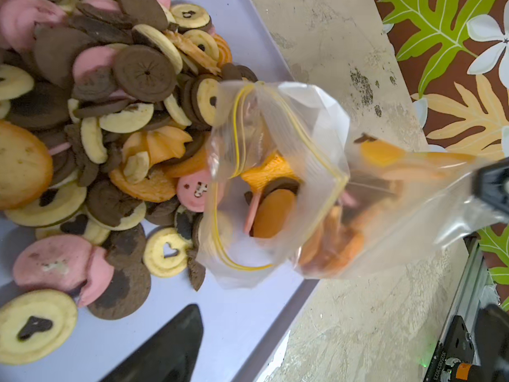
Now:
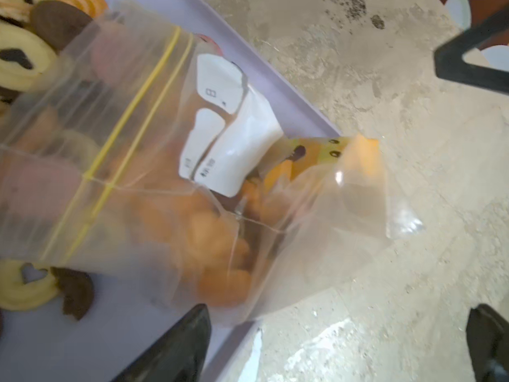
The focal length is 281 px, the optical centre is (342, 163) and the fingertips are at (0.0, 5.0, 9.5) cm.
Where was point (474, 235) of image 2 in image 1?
[410, 279]
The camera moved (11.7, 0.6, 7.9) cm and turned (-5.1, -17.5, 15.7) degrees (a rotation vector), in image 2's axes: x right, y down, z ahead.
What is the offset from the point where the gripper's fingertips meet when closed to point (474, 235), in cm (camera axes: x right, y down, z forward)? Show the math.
Same point in image 1: (410, 279)
Lens distortion: small
With the camera's turn undone = (410, 279) rotated by (5.1, 17.5, -15.7) degrees = (537, 228)
Disparity in x = 537 - 474 = 63 px
Pixels from centre = 537 - 342 = 195 px
Depth = (focal length × move right - pixels from centre × move ahead) / disparity = (281 × 11.7 - 195 × 7.9) / 63 = (3287.7 - 1540.5) / 63 = 1747.2 / 63 = 27.7 cm
Right of the camera ≈ 13.1 cm
Down from the camera ≈ 6.7 cm
From the fingertips = (right, down, depth) - fingertips = (13.1, 6.7, 27.7) - (0.0, 5.0, 9.5) = (13.1, 1.7, 18.2) cm
Between the fingers? no
